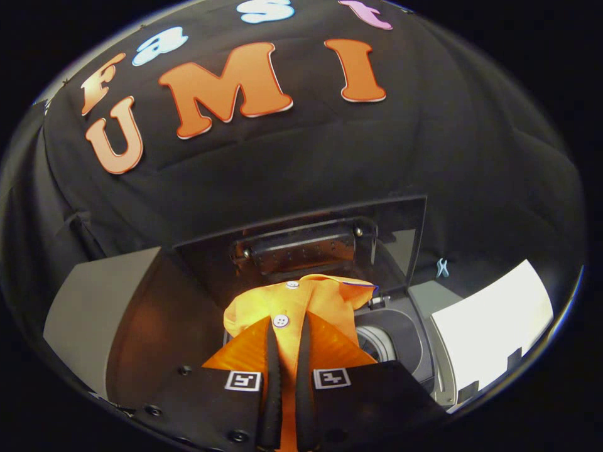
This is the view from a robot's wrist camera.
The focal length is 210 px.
nearest to cam (the grey top-loading washing machine at pixel (x=407, y=332)|the orange buttoned shirt at pixel (x=300, y=301)) ... orange buttoned shirt
nearest to cam (the spot at pixel (x=228, y=250)|the drum at pixel (x=377, y=343)) ... spot at pixel (x=228, y=250)
nearest to cam (the spot at pixel (x=276, y=215)|the spot at pixel (x=424, y=364)) ... spot at pixel (x=424, y=364)
nearest to cam (the spot at pixel (x=359, y=373)|the spot at pixel (x=127, y=292)) ... spot at pixel (x=359, y=373)
depth at the spot at pixel (x=374, y=144) (mm) ... 622
the spot at pixel (x=403, y=96) camera depth (mm) ... 519
distance between the orange buttoned shirt at pixel (x=300, y=301) and the drum at pixel (x=377, y=343) (mm) ... 359
